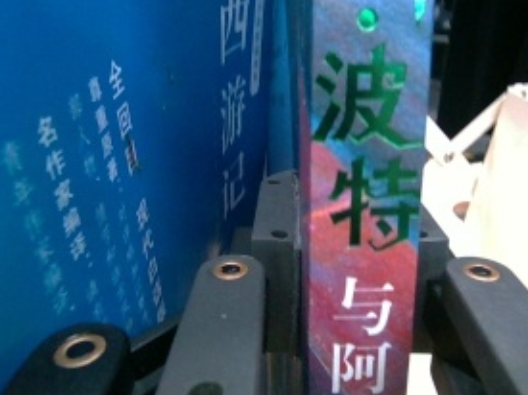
Can you tell me whether point (492,31) or point (348,182) is closer to the camera? Answer: point (348,182)
How much more depth does point (498,192) have than point (367,336)? Answer: 20.5 cm
Depth to point (246,286), please. Answer: 7.1 cm
